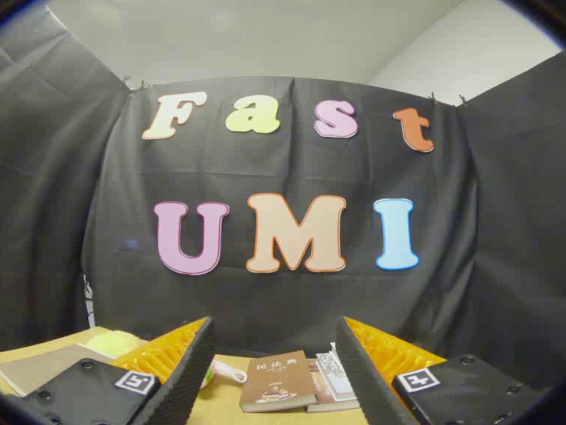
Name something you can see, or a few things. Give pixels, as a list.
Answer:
- notebook (46, 366)
- pale plaster ceiling (254, 22)

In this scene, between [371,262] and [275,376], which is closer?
[275,376]

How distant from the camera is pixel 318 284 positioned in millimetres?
850

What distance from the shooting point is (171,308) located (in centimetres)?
83.2

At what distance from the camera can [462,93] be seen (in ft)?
3.025

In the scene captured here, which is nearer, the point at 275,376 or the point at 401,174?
the point at 275,376

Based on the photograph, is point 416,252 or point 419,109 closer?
point 416,252

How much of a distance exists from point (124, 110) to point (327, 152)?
3.787ft

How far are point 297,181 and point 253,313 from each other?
60.3 centimetres

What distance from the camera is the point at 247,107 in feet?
3.458

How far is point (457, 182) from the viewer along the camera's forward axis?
864mm

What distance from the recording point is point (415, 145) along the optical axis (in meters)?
0.967

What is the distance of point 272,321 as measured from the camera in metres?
0.824

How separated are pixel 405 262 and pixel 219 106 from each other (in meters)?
1.150

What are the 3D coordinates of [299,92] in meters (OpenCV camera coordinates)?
(0.078, -0.682, 1.071)

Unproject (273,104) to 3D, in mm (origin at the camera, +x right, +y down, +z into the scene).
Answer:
(-43, -578, 1042)

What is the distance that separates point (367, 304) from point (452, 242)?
0.463 metres

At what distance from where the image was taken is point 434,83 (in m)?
1.132
